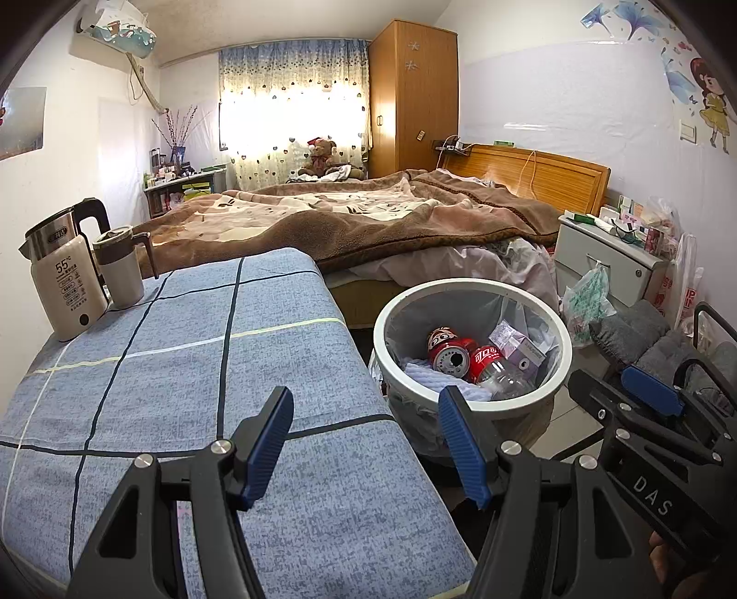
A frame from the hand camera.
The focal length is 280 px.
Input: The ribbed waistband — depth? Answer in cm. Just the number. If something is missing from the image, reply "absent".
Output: absent
Input: Estimate the distance from the camera to the red can. Answer in cm. Just the number. If something is missing from the image, reply "absent".
Output: 33.6
Input: Any idea how far the red label seen at column 484, row 359 is from the spot at column 258, row 423? Answer in cm. Just the number. If something is missing from the image, reply "absent".
Output: 31.1
Input: The spot at column 316, row 245 is it farther from camera than the blue checked cloth seen at column 194, row 369? Answer yes or no. If something is missing from the image, reply "absent".
Output: Yes
